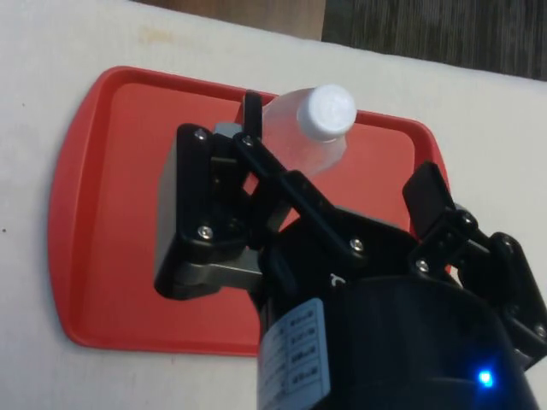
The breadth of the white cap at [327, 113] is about 0.031 m.
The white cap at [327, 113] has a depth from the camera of 0.309 m.
